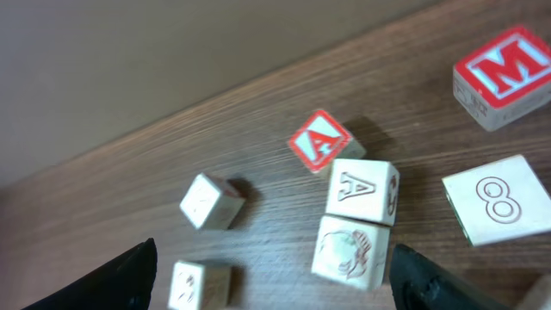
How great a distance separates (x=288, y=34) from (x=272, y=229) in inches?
5.56

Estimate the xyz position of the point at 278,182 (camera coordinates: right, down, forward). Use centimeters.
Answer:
(0.4, 2.1, 20.6)

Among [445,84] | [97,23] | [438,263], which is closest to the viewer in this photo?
[438,263]

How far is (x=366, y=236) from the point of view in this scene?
136 mm

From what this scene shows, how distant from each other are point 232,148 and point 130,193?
146 mm

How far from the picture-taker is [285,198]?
0.653 feet

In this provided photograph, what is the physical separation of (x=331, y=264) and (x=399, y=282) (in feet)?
0.19

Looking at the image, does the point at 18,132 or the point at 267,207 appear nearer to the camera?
the point at 267,207

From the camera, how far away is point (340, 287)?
164 mm

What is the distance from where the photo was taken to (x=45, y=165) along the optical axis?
443 millimetres

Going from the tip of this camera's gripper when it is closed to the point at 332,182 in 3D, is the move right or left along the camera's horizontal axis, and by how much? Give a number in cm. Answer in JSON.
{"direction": "right", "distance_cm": 3.3}

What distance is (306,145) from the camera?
0.17 m

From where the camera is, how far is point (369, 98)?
0.18 m

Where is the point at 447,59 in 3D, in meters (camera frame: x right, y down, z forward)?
(0.104, -0.056, 0.165)

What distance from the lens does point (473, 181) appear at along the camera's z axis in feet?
0.39

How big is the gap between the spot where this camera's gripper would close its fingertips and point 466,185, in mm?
90

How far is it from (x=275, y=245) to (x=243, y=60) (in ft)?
0.48

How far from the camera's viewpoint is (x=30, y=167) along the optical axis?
451 millimetres

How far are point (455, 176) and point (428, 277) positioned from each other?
2.76 inches

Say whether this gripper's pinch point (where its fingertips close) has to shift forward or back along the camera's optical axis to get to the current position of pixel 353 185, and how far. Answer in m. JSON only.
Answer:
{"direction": "forward", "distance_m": 0.051}

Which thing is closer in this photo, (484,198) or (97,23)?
(484,198)

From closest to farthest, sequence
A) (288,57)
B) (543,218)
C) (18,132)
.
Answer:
(543,218), (288,57), (18,132)

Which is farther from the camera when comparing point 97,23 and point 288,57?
point 288,57

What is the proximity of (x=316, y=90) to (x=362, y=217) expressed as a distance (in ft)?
0.35

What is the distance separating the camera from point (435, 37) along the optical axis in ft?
0.57

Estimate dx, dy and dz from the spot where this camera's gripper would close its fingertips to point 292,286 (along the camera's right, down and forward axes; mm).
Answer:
(13, 50, 84)

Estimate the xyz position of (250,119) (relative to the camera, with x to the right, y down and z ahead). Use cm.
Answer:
(-1.9, -3.0, 23.7)
